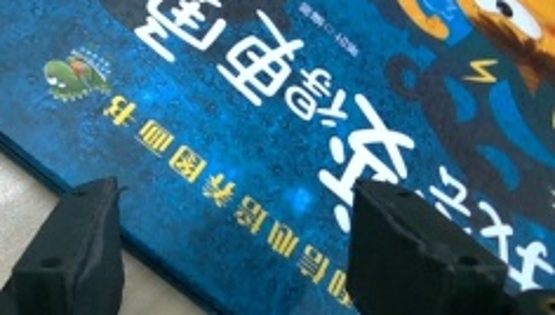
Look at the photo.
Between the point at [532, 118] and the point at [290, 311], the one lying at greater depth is the point at [532, 118].
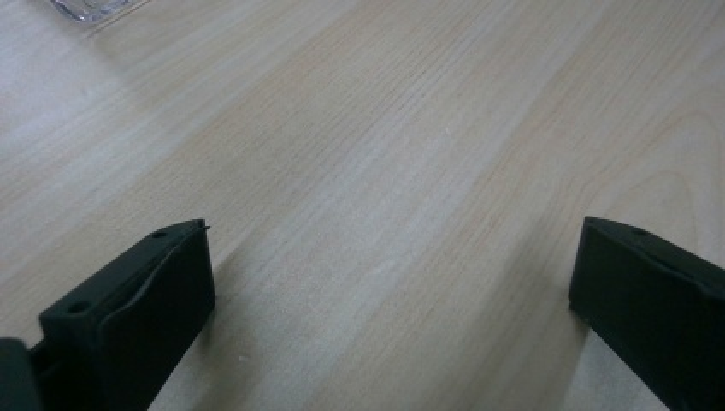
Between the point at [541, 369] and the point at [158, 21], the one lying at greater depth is the point at [158, 21].
